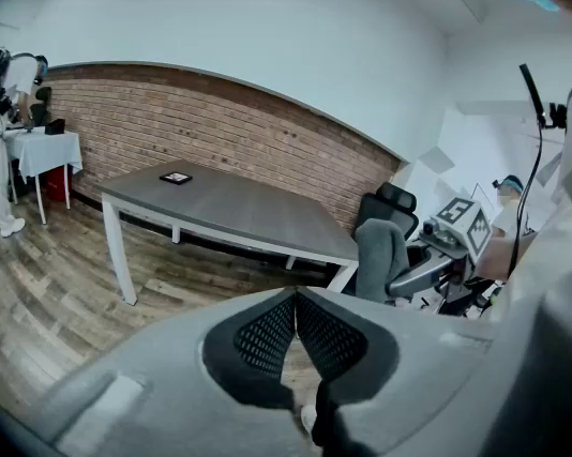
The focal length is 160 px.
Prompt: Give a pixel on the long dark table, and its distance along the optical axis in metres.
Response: (249, 210), 0.77 m

